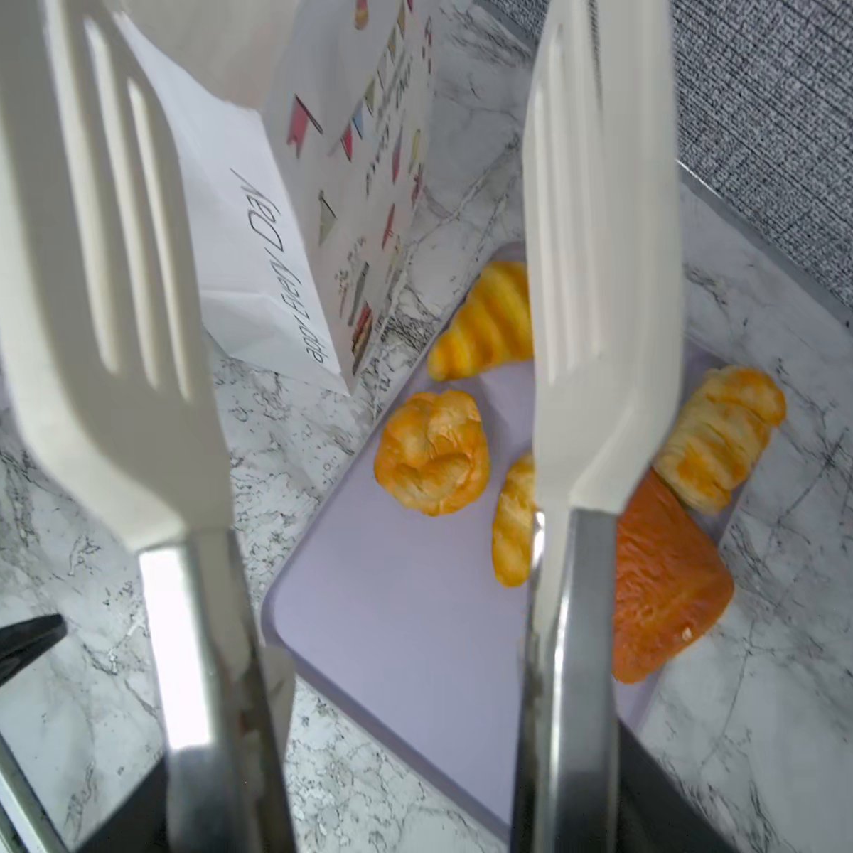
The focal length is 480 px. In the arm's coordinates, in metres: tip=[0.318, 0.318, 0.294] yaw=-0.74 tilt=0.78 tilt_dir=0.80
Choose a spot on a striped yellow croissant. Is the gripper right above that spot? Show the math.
Striped yellow croissant: pixel (488, 339)
Going straight down, the gripper lands at: (391, 604)
Gap right in the picture ≈ 0.075 m
Gap up in the picture ≈ 0.183 m
Picture right, in the arm's axes = (cos(yaw), sin(yaw)) = (cos(-0.74), sin(-0.74)) = (0.738, -0.674)
Picture up, in the arm's axes = (-sin(yaw), cos(yaw)) = (0.674, 0.738)
Move = gap right × picture right + gap up × picture up = 0.075 × (0.738, -0.674) + 0.183 × (0.674, 0.738) = (0.179, 0.085) m
Goal = tip + move = (0.318, 0.318) + (0.179, 0.085) = (0.497, 0.403) m
Distance to move = √(0.179² + 0.085²) = 0.198 m
Lined up (within 0.02 m)? 0.198 ≥ 0.02, so no
